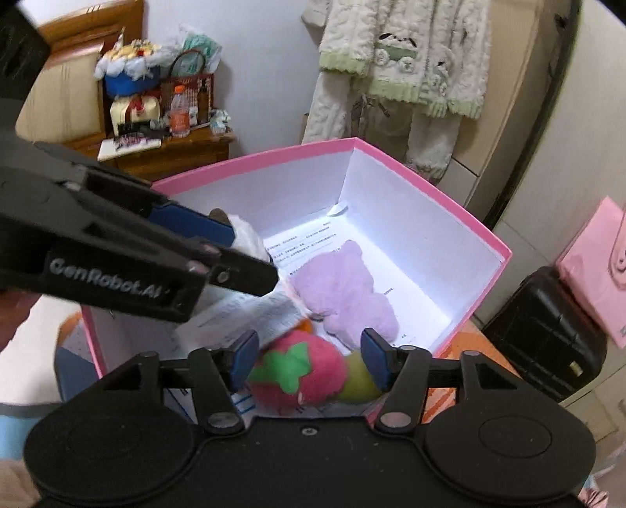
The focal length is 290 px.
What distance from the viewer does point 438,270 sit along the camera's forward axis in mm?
274

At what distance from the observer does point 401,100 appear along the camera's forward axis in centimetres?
64.8

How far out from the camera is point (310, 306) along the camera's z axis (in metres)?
0.235

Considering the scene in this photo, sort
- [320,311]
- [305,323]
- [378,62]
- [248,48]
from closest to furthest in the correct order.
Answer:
1. [305,323]
2. [320,311]
3. [378,62]
4. [248,48]

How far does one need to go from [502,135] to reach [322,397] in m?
1.030

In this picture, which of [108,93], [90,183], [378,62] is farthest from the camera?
[108,93]

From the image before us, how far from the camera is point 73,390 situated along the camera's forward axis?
16.9 cm

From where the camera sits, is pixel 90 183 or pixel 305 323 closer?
pixel 90 183

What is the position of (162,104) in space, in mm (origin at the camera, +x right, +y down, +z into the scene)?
(-515, -592, 816)

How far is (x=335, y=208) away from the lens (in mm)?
353

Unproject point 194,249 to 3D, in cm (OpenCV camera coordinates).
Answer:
(-3.8, -0.8, 9.3)

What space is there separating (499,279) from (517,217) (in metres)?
0.225

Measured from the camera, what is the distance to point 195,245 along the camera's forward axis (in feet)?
0.314

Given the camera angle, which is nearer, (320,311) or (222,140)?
(320,311)

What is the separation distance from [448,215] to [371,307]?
111 mm

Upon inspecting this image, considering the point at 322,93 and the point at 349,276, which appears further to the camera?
the point at 322,93

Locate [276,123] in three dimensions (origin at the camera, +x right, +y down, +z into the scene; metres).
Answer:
(-0.149, -0.704, 1.259)

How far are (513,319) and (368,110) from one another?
1015 mm

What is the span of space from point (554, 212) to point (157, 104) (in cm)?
131.1

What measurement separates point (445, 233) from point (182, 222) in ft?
0.735

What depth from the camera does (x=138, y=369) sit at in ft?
0.246

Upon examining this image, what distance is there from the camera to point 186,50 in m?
0.737

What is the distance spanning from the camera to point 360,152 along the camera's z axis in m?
0.294
